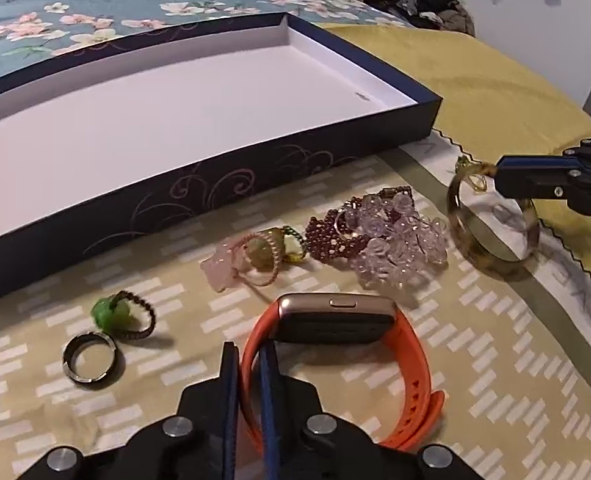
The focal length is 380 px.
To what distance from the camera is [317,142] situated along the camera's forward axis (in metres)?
0.19

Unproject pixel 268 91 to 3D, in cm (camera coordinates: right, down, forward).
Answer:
(-1.7, -11.0, 26.2)

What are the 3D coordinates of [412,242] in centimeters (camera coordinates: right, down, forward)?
(5.5, 0.1, 17.1)

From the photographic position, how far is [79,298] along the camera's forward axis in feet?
0.44

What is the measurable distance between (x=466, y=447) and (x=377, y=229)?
10.1 cm

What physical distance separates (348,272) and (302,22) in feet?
0.85

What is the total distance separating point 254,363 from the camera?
121 mm

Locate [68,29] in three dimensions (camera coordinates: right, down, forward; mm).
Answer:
(-378, -376, 489)

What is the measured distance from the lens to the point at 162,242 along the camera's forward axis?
161 mm

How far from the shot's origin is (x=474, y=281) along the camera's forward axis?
0.565 feet

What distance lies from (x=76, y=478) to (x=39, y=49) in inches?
23.04

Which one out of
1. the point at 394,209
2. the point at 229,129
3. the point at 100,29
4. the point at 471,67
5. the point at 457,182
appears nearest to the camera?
the point at 394,209

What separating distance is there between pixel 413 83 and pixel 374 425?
0.22m

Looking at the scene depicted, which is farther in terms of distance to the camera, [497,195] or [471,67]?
[471,67]

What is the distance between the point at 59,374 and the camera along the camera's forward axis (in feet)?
0.37

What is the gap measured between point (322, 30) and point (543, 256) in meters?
0.25

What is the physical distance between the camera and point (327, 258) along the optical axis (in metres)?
0.17

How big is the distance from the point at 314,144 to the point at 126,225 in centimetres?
10.1

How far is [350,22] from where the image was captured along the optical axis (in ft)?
2.33

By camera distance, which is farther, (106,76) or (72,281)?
(106,76)

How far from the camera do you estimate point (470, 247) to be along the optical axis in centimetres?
18.3

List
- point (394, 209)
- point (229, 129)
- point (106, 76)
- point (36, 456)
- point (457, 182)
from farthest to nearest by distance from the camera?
point (106, 76)
point (229, 129)
point (457, 182)
point (394, 209)
point (36, 456)

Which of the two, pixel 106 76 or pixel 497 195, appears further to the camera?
pixel 106 76
